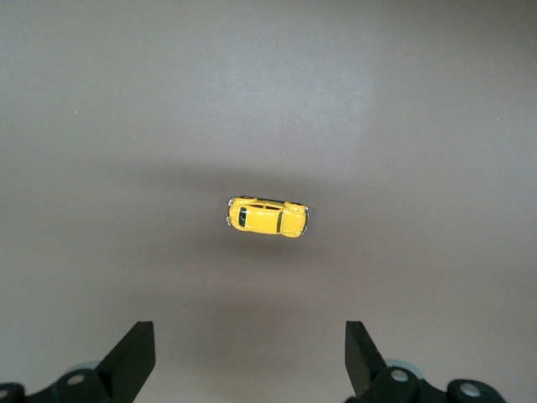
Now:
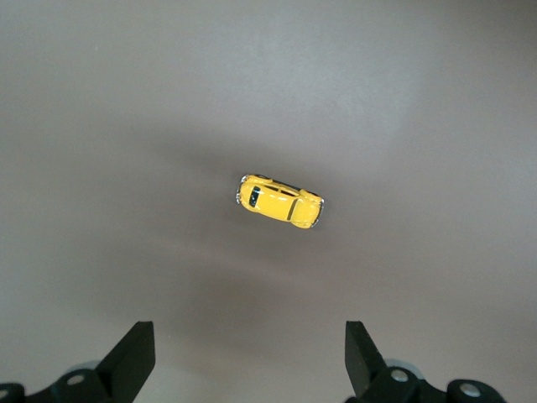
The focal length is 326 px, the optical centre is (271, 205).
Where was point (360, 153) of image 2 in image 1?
[332, 158]
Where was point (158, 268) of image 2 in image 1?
[167, 300]
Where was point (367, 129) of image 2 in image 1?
[333, 135]
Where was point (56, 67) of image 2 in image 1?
[43, 135]
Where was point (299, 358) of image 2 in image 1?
[316, 362]
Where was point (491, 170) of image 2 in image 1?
[456, 150]
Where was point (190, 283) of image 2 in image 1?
[200, 309]
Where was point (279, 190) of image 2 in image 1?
[264, 206]
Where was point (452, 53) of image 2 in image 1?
[395, 53]
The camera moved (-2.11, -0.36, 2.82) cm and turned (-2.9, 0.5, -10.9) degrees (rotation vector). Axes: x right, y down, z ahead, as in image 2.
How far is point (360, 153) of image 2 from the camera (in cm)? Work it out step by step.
Same point in image 1: (332, 158)
Lens distortion: small
With the camera's turn undone = (332, 158) rotated by (2.9, -0.5, 10.9) degrees = (339, 153)
Shift in x = 339 − 360 = -21 px
Pixels from centre = 339 − 271 = 68 px
Depth = (focal length × move right − pixels from centre × move ahead) / shift = (326 × (-2.11) − 68 × 2.82) / (-21) = (-687.86 − 191.76) / (-21) = -879.62 / (-21) = 41.9 cm
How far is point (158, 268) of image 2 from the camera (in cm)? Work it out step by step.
Same point in image 1: (167, 300)
Lens distortion: small
With the camera's turn undone = (167, 300) rotated by (2.9, -0.5, 10.9) degrees = (151, 261)
Shift in x = 151 − 158 = -7 px, too small to triangulate
Depth by eye ≈ 46.5 cm
